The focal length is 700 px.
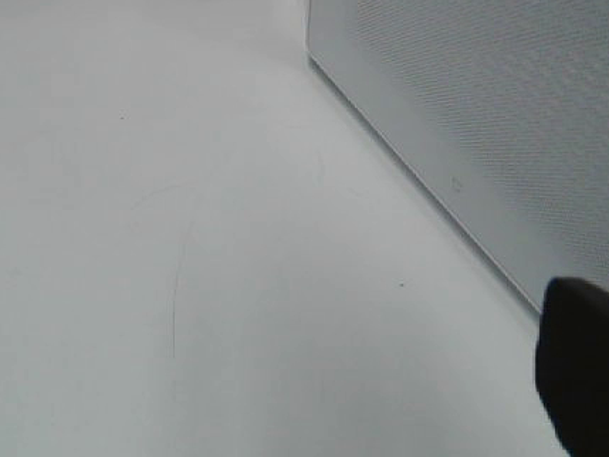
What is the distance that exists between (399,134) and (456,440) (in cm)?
19.8

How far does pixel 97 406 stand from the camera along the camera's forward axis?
0.374m

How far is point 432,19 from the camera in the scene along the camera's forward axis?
390 millimetres

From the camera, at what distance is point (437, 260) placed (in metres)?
0.442

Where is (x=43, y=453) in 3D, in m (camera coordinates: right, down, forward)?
(-0.133, 0.114, 0.359)

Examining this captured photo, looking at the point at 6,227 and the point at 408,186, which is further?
the point at 408,186

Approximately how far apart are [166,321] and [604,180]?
24.1 cm

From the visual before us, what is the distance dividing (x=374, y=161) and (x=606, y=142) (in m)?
0.192

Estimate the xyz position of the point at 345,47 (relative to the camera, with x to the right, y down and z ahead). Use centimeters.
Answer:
(2.9, -12.6, 48.6)

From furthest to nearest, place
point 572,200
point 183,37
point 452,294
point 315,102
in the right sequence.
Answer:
1. point 183,37
2. point 315,102
3. point 452,294
4. point 572,200

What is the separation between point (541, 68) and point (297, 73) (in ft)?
0.792

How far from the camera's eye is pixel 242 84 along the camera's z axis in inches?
20.85

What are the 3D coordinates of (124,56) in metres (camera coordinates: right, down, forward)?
(-0.143, -0.137, 0.545)

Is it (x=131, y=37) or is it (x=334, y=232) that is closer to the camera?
(x=334, y=232)

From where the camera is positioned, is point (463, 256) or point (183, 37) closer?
point (463, 256)

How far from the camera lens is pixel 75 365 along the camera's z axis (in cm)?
38.7

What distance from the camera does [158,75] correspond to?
0.531 m

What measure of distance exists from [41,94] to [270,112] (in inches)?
6.82

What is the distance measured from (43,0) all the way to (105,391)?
1.202 feet

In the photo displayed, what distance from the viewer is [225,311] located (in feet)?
1.353

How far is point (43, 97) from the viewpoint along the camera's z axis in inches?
20.18

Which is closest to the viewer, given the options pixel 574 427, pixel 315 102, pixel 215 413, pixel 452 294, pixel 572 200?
pixel 574 427

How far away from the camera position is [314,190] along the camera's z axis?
47.0 centimetres
